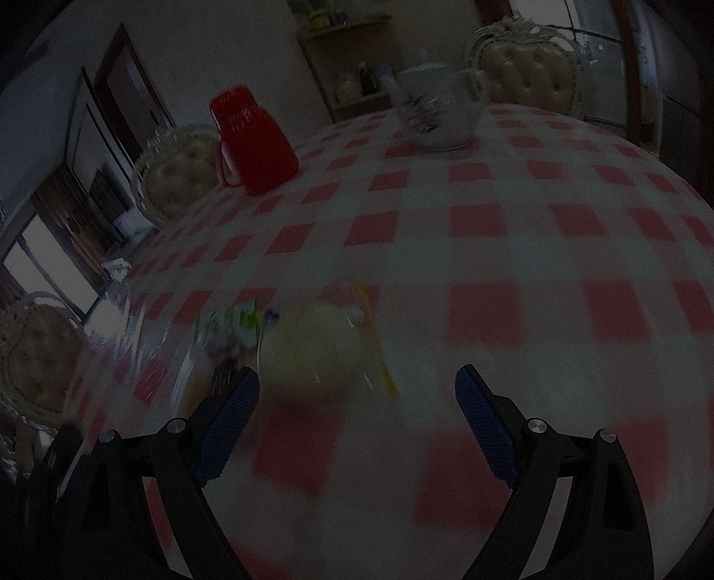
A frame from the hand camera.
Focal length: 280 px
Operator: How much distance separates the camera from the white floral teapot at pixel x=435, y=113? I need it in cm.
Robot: 32 centimetres
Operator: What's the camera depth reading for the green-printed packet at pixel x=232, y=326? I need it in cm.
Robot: 22 centimetres
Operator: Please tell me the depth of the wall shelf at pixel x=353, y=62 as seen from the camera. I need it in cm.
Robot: 88 centimetres
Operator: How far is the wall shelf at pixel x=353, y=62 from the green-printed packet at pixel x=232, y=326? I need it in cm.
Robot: 125 centimetres
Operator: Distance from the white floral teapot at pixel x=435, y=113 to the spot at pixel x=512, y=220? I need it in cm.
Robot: 22 centimetres
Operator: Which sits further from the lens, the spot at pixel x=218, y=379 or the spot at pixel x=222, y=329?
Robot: the spot at pixel x=222, y=329
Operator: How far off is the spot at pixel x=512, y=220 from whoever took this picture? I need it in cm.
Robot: 23 centimetres
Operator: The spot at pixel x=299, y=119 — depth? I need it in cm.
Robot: 102 centimetres
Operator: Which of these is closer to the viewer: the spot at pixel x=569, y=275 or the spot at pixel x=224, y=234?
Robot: the spot at pixel x=569, y=275
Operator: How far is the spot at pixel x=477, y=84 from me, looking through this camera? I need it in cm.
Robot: 27 centimetres
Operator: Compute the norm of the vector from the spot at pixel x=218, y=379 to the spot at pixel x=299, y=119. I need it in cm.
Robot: 120 centimetres
